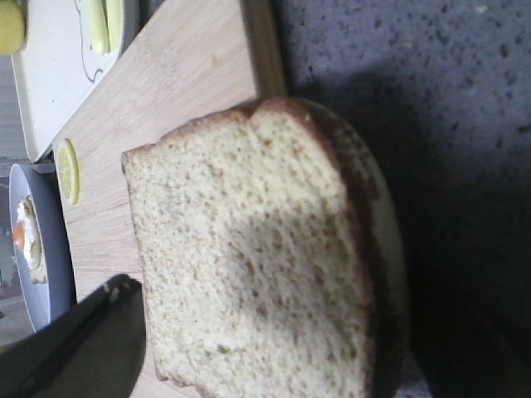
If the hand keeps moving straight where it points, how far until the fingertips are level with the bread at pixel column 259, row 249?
around 1.6 cm
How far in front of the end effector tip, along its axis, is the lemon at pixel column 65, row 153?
around 24.8 cm
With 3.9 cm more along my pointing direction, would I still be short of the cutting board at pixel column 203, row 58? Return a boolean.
true
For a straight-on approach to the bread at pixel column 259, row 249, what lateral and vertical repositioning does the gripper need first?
left by 0.4 cm and up by 0.8 cm
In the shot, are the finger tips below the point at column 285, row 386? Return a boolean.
false
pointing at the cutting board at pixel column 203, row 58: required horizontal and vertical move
left by 2.9 cm and up by 6.2 cm
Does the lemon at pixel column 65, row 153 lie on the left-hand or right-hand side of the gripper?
left
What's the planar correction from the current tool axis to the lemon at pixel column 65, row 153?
left by 17.7 cm and down by 2.6 cm
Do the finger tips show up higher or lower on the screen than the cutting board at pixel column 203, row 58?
lower
